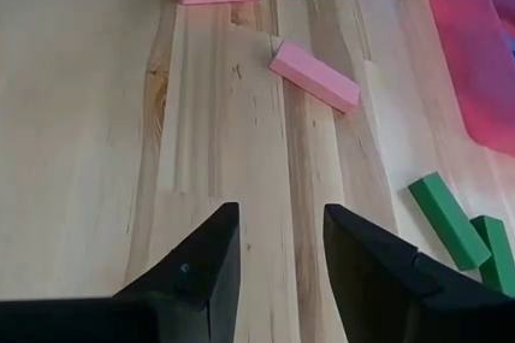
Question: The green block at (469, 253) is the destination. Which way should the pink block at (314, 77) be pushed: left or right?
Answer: right

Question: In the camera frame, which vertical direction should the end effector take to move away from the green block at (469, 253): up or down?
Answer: up

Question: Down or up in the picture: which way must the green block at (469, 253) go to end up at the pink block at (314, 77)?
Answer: up

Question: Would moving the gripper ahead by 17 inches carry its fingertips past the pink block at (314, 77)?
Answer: Yes

